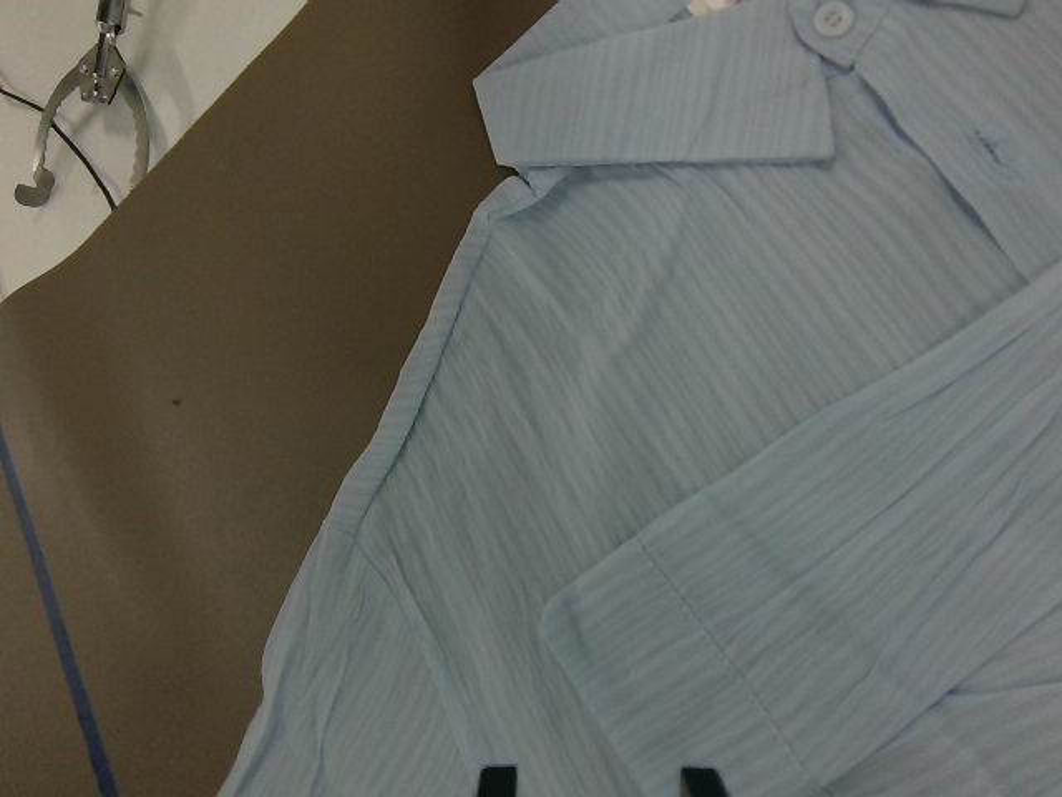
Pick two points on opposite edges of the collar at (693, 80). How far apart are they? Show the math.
Physical size ≈ 13.1 cm
Edges: (475, 87), (825, 76)
Apparent size = √((825 - 475)² + (87 - 76)²) = 350 px
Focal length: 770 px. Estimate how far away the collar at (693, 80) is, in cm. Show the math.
Depth = focal length · physical size / apparent size = 770 · 13.1 / 350 = 28.8 cm
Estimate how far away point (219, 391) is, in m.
0.35
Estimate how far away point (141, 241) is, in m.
0.38
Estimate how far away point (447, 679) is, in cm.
28.3
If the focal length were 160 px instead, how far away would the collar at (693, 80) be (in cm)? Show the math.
Depth = focal length · physical size / apparent size = 160 · 13.1 / 350 = 6.0 cm
